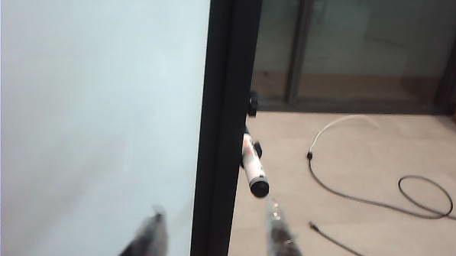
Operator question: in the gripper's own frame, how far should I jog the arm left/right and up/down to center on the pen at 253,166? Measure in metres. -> 0.010 metres right and 0.126 metres down.
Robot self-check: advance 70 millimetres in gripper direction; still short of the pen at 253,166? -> Yes.
